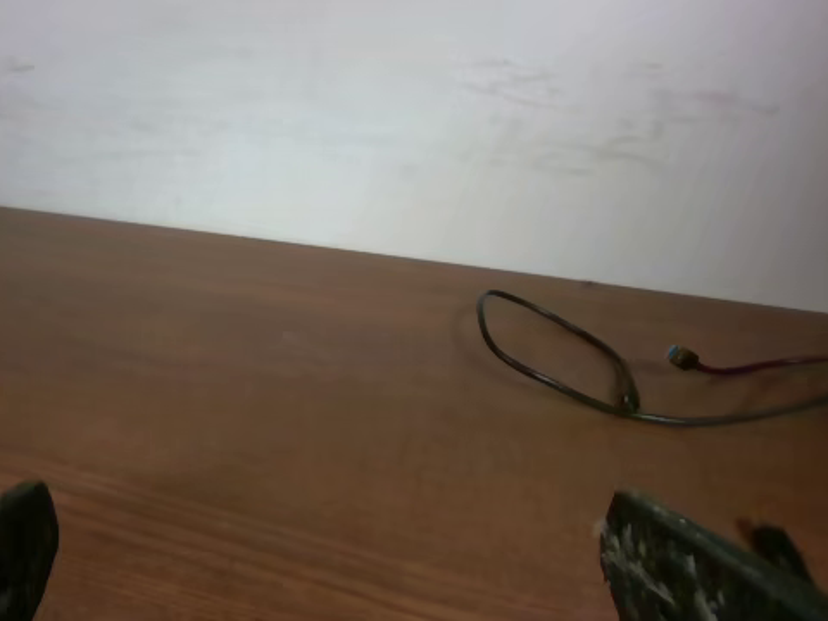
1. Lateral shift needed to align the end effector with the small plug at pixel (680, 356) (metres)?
Right: 0.259m
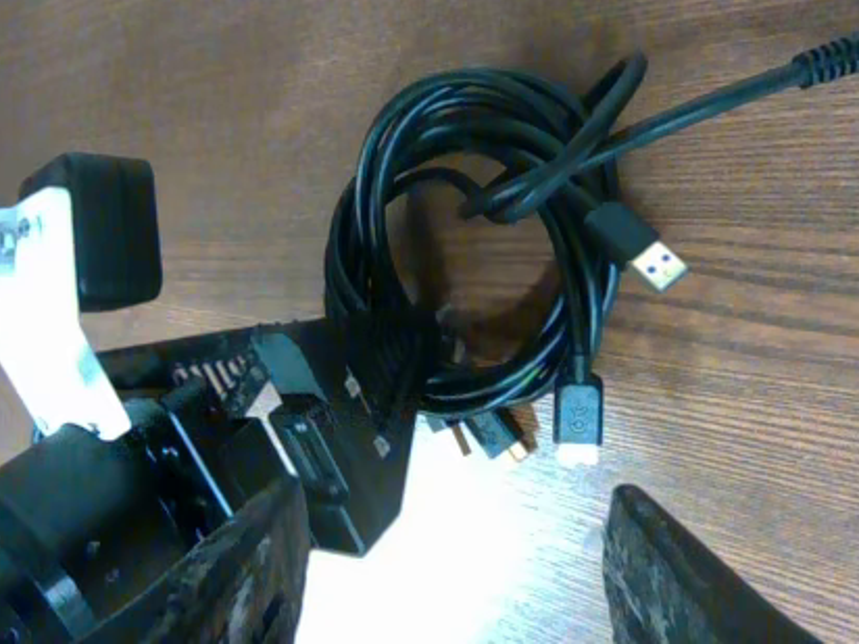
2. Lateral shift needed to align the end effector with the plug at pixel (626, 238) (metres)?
Right: 0.048m
